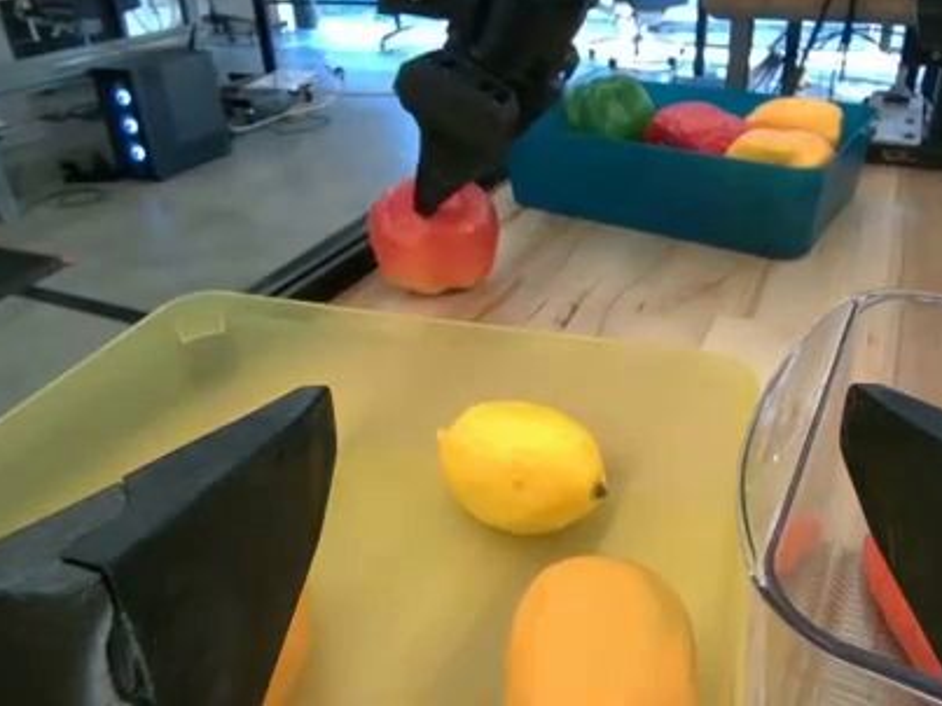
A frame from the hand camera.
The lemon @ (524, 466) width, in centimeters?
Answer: 6.2 centimeters
